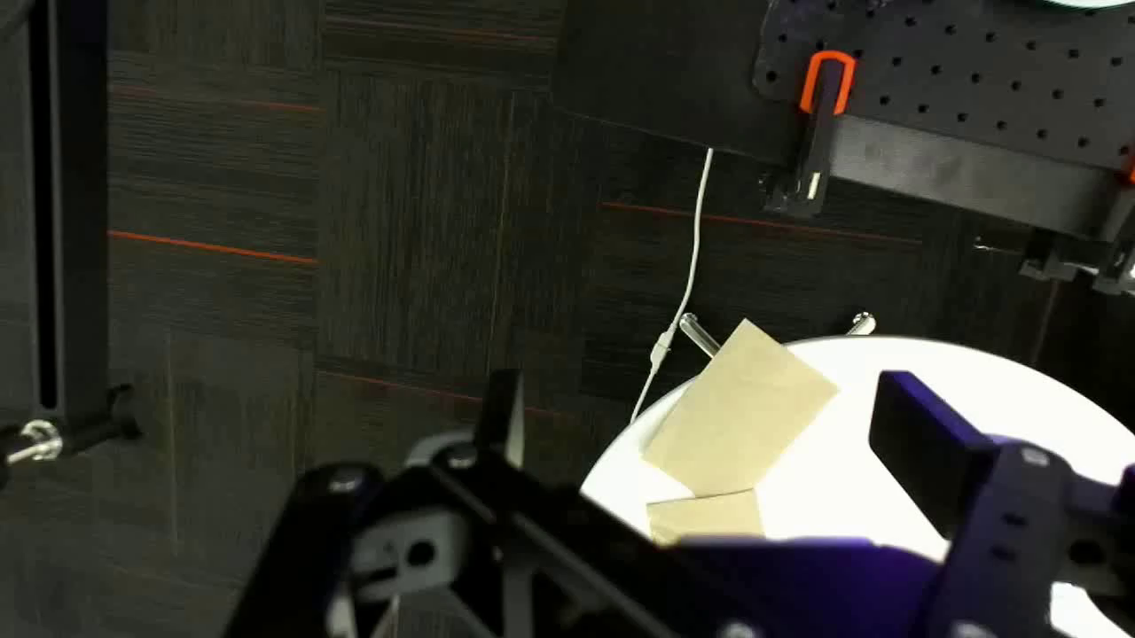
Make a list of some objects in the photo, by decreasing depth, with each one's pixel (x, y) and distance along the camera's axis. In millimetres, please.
1. brown paper sheet: [737, 514], 617 mm
2. brown paper sheet: [751, 400], 592 mm

